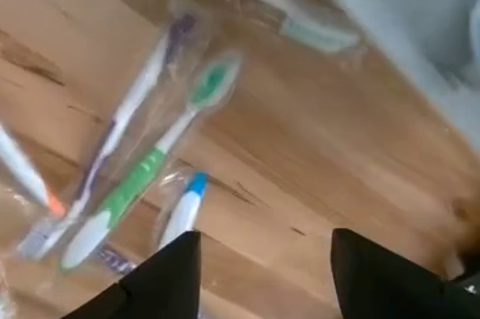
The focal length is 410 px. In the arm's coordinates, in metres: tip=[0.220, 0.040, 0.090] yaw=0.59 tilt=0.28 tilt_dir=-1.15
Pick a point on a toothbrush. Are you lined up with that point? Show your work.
Toothbrush: at (219, 77)
Where the gripper would land: (267, 83)
Offset right in the image ≈ -0.022 m
Offset up in the image ≈ 0.004 m
Image right, in the arm's axes = (cos(yaw), sin(yaw)) = (cos(0.59), sin(0.59)) = (0.831, 0.556)
Image up, in the arm's axes = (-sin(yaw), cos(yaw)) = (-0.556, 0.831)
Move = offset right × image right + offset up × image up = -0.022 × (0.831, 0.556) + 0.004 × (-0.556, 0.831) = (-0.021, -0.009) m
Goal = tip + move = (0.220, 0.040) + (-0.021, -0.009) = (0.199, 0.031) m
Length of the move = √((-0.021)² + (-0.009)²) = 0.023 m
Lined up (within 0.02 m)? 0.023 ≥ 0.02, so no
